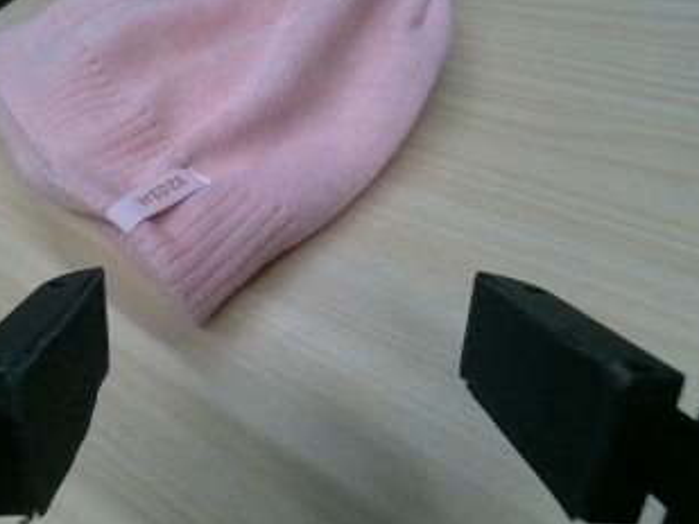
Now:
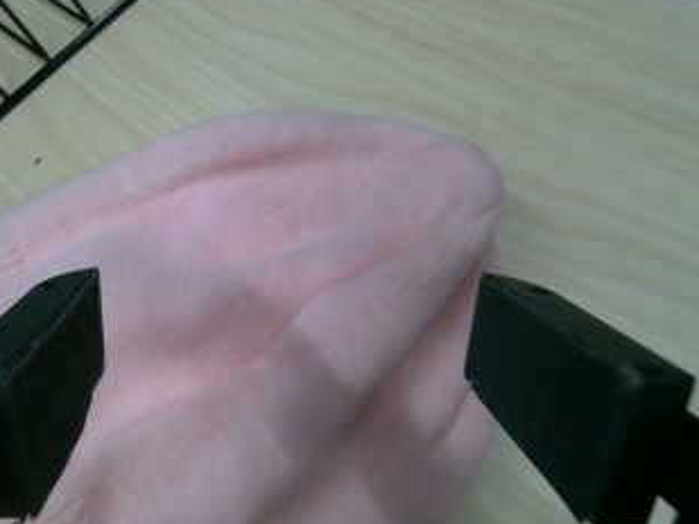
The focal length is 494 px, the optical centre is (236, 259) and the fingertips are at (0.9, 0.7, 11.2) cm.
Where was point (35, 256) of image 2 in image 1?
[70, 19]
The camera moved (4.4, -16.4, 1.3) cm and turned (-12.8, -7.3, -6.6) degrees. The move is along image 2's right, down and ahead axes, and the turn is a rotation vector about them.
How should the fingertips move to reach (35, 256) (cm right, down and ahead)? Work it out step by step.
Same point in image 1: (70, 19)
Lens distortion: small
Corrected for the turn = (70, 19) rotated by (12.8, 7.3, 6.6) degrees = (156, -142)
Shift in y = -142 - 256 = -398 px
Pixels from centre = -142 - 259 = -401 px
Depth = (focal length * move down - pixels from centre * move ahead) / shift = (494 * (-16.4) - (-401) * 1.3) / (-398) = (-8101.6 - (-521.3)) / (-398) = -7580.3 / (-398) = 19.0 cm
Right of the camera = (x - centre x) * depth / focal length = (35 - 236) * 19.0 / 494 = -7.7 cm
Down from the camera = (y - centre y) * depth / focal length = (256 - 259) * 19.0 / 494 = -0.1 cm
From the fingertips = (right, down, depth) - fingertips = (-7.7, -0.1, 19.0) - (0.9, 0.7, 11.2) = (-8.6, -0.8, 7.8) cm
Would the fingertips close on that exact spot? no
